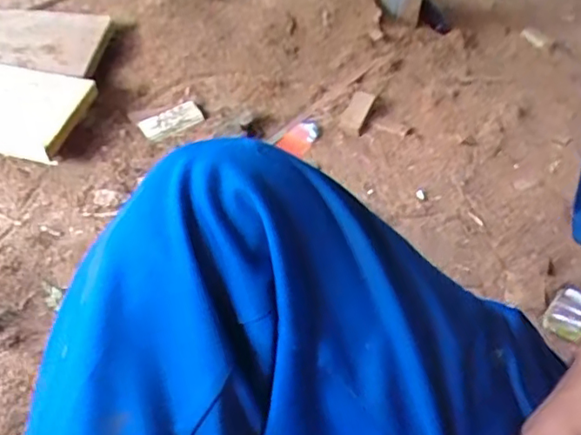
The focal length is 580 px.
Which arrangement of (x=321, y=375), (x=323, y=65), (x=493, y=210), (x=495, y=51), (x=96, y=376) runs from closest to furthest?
(x=96, y=376) → (x=321, y=375) → (x=493, y=210) → (x=323, y=65) → (x=495, y=51)

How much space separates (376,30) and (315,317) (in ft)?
4.487

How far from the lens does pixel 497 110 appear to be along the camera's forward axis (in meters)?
1.497

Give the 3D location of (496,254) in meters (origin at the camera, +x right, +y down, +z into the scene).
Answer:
(0.364, 0.065, 1.020)

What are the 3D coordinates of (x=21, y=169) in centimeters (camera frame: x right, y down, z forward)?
(-53.3, -9.5, 114.1)

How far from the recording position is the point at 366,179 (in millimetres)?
1160

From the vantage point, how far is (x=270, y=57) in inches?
53.96

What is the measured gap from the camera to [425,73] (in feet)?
4.985

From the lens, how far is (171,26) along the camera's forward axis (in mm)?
1274

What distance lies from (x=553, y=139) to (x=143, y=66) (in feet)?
3.289

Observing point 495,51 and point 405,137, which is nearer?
point 405,137

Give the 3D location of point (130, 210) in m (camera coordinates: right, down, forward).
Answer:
(-0.088, -0.004, 0.316)

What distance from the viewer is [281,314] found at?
30.4cm

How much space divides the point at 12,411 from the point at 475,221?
82.4 centimetres

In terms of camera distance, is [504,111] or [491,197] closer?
[491,197]

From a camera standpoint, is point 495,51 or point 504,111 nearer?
point 504,111

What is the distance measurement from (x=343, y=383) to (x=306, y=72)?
45.79 inches

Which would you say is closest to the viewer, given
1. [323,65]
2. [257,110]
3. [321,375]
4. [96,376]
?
[96,376]

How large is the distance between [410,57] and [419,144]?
411 mm

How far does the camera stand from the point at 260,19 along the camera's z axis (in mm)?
1416

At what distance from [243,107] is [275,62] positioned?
211 mm

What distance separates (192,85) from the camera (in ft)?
4.204

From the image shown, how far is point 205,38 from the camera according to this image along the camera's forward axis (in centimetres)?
134.1
